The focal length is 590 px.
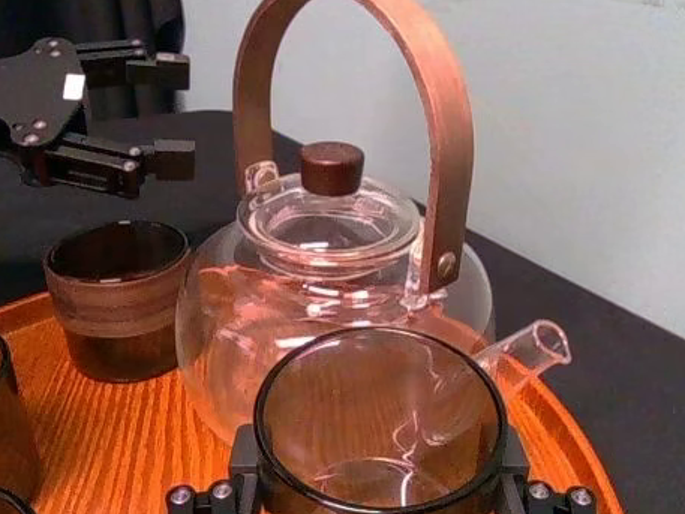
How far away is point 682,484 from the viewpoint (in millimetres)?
249

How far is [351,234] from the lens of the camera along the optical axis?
0.237 m

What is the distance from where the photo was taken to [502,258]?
0.439 metres

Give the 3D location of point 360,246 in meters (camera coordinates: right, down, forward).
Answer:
(0.007, -0.004, 0.233)

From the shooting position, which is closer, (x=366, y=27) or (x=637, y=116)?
(x=637, y=116)

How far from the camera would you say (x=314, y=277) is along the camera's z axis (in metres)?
0.230

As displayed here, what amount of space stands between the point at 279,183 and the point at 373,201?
45mm

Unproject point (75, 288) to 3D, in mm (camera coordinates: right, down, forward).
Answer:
(-123, 15, 273)

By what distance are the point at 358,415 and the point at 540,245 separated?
288mm

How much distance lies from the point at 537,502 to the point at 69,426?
21.5cm

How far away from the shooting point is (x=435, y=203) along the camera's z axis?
0.658 ft

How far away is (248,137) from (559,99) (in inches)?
8.85

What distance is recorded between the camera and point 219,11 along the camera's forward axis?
0.812 metres

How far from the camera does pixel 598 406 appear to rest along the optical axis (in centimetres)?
29.4

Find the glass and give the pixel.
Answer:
[379,423]

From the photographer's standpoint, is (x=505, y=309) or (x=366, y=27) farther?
(x=366, y=27)

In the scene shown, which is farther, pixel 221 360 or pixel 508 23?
pixel 508 23

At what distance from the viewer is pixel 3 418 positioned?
21.4 cm
